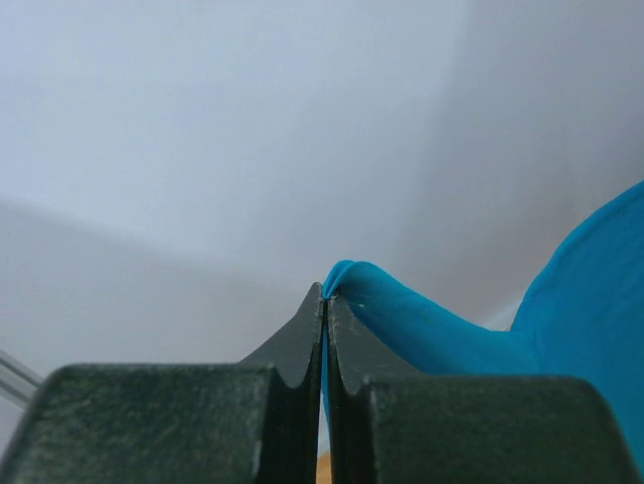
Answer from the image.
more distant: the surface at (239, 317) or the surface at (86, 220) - the surface at (239, 317)
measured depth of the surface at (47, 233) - 19.1in
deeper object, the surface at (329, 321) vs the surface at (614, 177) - the surface at (614, 177)
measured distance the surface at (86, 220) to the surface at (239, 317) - 9.7in
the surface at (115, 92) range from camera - 17.6in
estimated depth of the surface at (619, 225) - 12.7in
